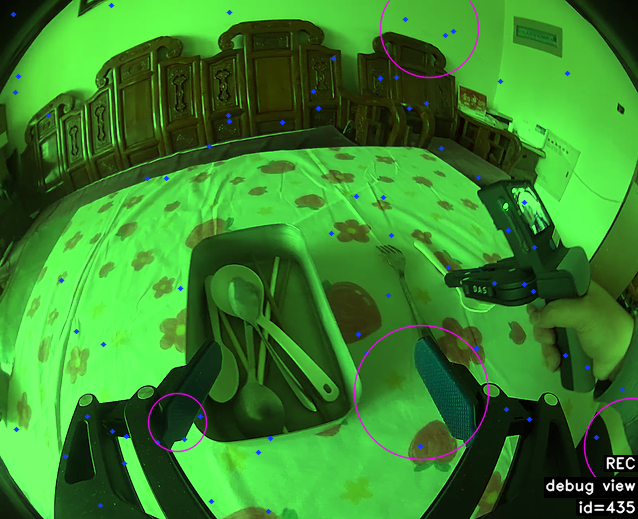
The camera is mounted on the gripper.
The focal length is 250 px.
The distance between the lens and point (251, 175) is 47.3 cm.
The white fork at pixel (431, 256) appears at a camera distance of 31.6 cm.
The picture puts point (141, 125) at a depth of 81.3 cm.
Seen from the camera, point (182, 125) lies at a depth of 89.4 cm.
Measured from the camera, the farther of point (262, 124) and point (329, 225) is point (262, 124).
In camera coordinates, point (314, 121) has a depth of 107.8 cm.
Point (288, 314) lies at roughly 25.3 cm from the camera.
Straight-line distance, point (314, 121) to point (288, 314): 115.1 cm.
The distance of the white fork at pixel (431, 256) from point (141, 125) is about 134.1 cm.
